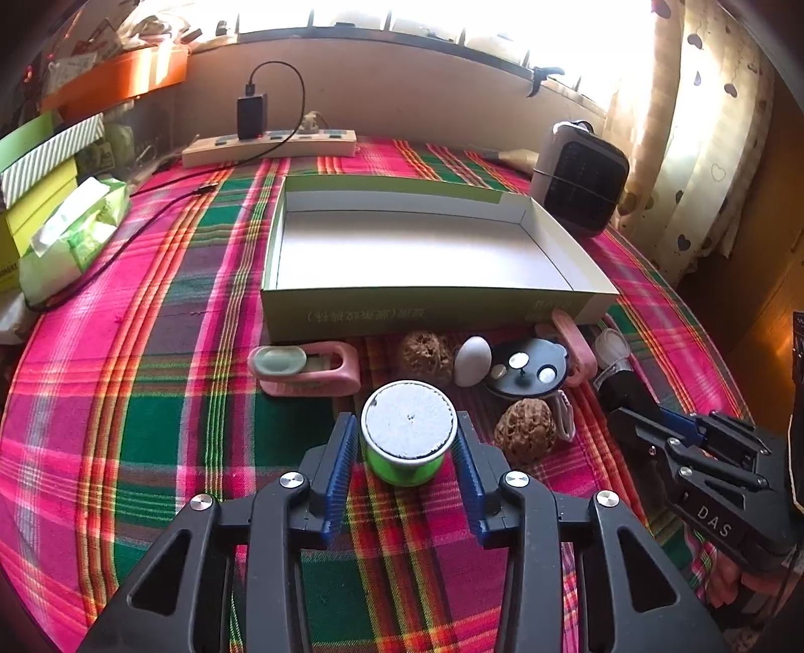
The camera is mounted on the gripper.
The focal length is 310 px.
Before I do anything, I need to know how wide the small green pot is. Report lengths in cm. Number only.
3.2
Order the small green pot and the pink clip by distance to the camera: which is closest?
small green pot
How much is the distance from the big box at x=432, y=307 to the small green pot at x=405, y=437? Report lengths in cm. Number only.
7.8
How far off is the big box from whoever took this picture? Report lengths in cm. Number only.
15.8
